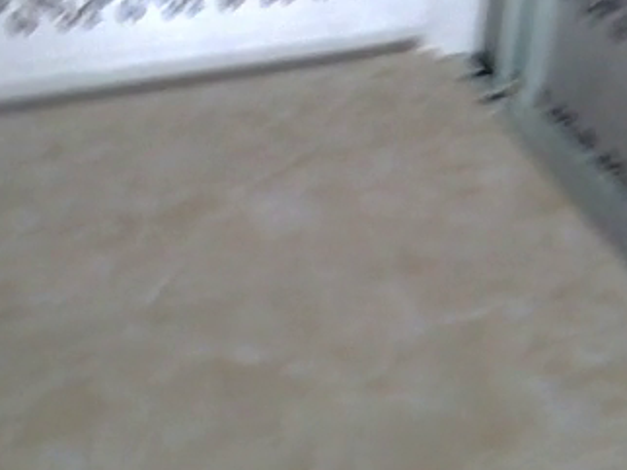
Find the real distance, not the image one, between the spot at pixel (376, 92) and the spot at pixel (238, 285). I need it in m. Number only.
0.181
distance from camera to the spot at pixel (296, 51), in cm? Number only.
50.5
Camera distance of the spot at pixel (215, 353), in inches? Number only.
12.3
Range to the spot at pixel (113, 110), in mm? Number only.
453
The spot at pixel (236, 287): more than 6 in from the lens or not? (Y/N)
Y
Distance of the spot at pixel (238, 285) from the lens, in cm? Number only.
34.3
